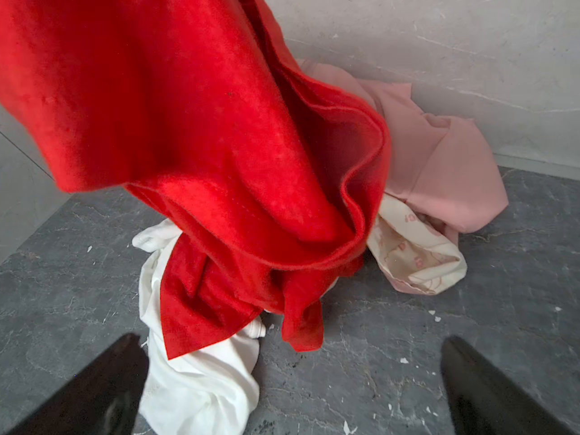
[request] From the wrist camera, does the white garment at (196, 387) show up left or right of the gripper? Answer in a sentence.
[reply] Pretty sure it's left.
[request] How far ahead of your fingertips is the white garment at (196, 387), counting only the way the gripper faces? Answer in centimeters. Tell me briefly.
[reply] 11.7 centimeters forward.
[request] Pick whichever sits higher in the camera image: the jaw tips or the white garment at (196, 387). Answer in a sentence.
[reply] The jaw tips are higher in the camera image.
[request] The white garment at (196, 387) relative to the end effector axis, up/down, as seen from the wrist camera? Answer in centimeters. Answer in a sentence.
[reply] Move 22.1 centimeters down.
